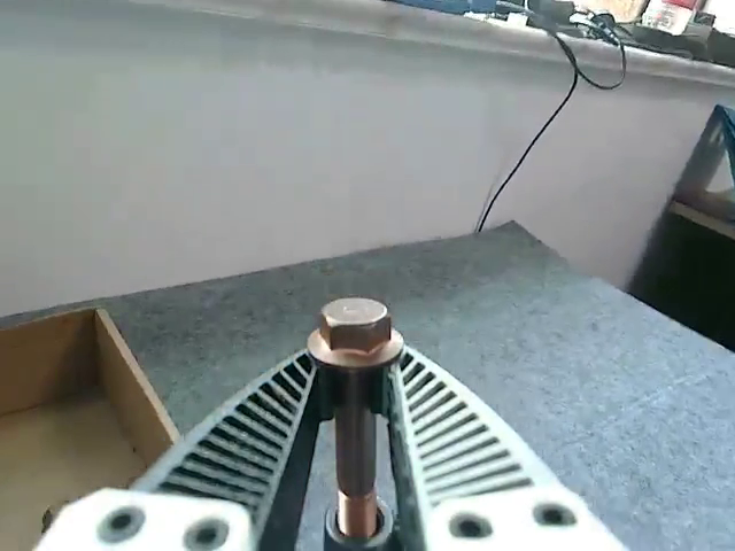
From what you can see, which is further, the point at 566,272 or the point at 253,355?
the point at 566,272

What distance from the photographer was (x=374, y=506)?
0.135 meters

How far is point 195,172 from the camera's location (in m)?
0.425

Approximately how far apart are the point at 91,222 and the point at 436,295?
323mm

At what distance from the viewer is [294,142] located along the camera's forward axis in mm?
462

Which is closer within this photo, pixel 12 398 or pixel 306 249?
pixel 12 398

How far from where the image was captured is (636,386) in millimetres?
462

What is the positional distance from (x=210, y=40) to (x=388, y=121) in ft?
0.618

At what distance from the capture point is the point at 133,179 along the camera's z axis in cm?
39.9

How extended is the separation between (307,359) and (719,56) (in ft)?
3.073

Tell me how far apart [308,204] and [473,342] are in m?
0.206

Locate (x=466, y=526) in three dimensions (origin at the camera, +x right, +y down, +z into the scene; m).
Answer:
(0.014, 0.034, 0.071)

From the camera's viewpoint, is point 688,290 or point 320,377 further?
point 688,290

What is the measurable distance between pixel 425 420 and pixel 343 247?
47.4 centimetres

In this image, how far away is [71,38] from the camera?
0.330 metres

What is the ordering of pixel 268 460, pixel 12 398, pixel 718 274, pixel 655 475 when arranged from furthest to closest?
pixel 718 274 → pixel 655 475 → pixel 12 398 → pixel 268 460

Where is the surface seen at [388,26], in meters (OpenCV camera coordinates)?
(0.018, -0.206, 0.432)

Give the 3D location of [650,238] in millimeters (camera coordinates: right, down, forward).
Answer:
(552, -72, 1014)

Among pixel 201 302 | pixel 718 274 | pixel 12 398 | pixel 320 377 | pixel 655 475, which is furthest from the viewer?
pixel 718 274

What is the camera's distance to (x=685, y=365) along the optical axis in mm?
503

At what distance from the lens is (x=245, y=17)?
0.370 metres

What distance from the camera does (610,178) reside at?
80.7cm

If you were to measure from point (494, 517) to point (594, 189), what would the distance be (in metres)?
0.817
